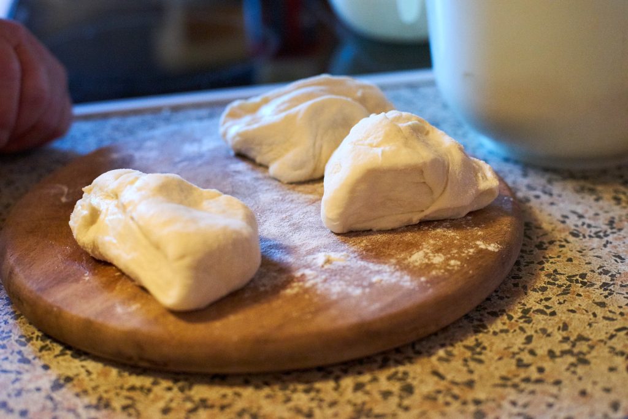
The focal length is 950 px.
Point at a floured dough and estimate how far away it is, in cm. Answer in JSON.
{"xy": [167, 235], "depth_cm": 52.7}
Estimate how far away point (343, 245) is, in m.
0.60
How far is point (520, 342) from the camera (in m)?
0.54
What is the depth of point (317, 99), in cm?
68.9
